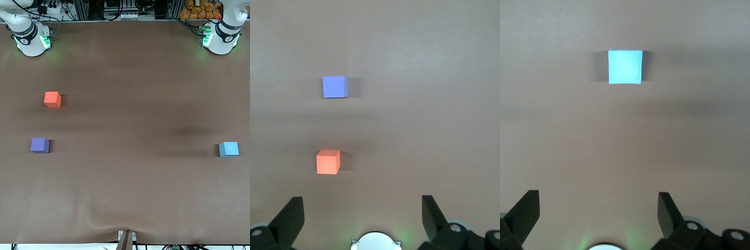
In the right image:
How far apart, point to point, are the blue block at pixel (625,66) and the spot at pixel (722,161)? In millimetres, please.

342

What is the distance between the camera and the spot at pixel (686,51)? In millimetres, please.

415

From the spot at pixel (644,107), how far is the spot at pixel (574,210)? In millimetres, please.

364

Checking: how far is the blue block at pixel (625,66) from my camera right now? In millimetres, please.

368

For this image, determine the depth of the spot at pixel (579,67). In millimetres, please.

422

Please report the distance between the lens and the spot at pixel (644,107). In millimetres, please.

458

